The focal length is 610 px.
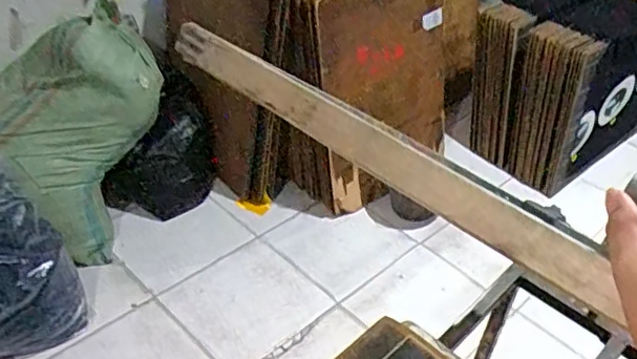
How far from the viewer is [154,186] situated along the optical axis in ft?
7.479

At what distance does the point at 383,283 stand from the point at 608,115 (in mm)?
1245

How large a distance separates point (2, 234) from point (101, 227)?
400 millimetres

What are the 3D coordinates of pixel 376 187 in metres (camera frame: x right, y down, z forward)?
(0.218, 0.030, 2.272)

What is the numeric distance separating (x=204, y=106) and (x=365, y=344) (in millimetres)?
1373

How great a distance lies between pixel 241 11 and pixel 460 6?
103.6cm

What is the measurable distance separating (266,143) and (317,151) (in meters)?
0.180

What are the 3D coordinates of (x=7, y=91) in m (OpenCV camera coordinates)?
(-0.839, -0.236, 1.723)

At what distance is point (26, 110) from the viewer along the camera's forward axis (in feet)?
5.701

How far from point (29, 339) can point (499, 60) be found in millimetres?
1876

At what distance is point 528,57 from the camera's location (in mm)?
2235

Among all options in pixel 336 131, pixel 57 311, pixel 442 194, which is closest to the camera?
pixel 442 194

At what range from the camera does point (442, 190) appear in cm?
44.9

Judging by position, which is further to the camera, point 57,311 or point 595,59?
point 595,59

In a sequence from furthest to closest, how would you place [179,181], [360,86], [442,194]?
[179,181], [360,86], [442,194]

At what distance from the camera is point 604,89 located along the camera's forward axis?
2301 mm

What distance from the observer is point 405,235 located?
215.8 centimetres

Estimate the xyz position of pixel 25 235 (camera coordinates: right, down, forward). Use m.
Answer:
(-0.738, 0.144, 1.593)

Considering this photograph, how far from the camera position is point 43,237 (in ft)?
5.375

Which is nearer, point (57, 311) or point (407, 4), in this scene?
point (57, 311)

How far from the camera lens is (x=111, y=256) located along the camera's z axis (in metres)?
1.997

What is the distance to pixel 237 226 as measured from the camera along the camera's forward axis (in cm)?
219.7

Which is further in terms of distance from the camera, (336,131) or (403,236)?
(403,236)
